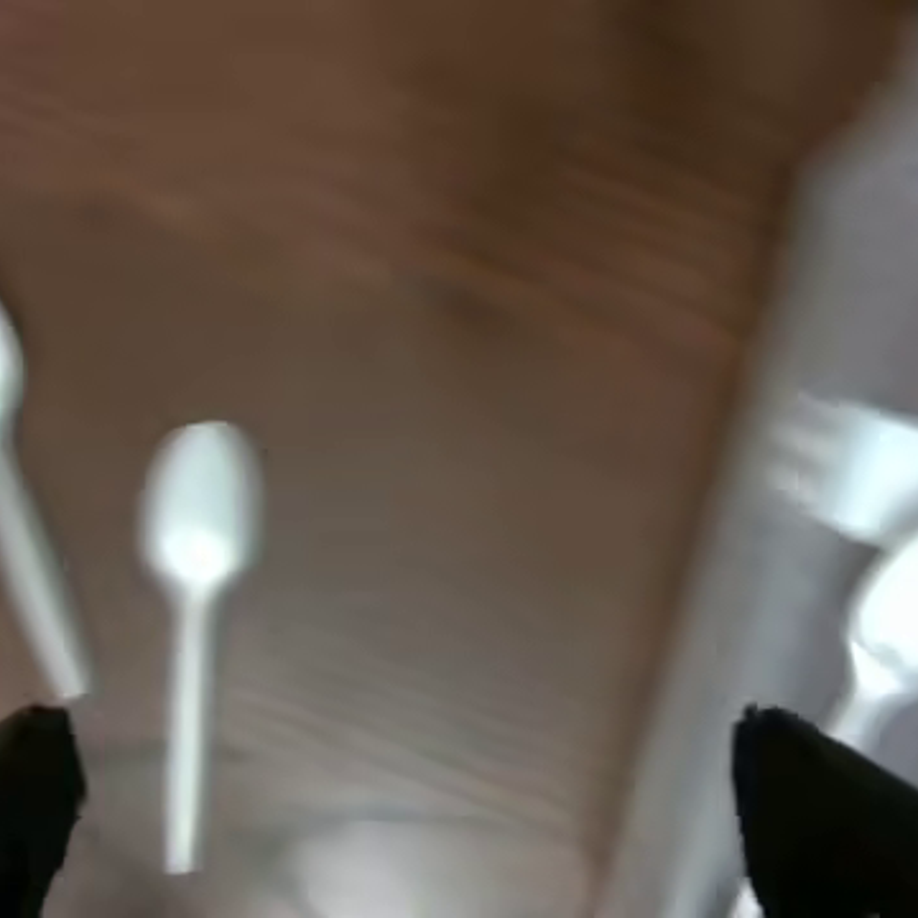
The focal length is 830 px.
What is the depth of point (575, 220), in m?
0.30
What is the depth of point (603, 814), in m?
0.31
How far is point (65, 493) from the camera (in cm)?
31.1
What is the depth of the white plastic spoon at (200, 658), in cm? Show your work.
Real size ~ 16.2 cm
Endpoints: (200, 424), (200, 850)
Size in pixels = 850 - 424 = 426 px
Depth = focal length * real size / size in pixels = 830 * 16.2 / 426 = 31.6 cm
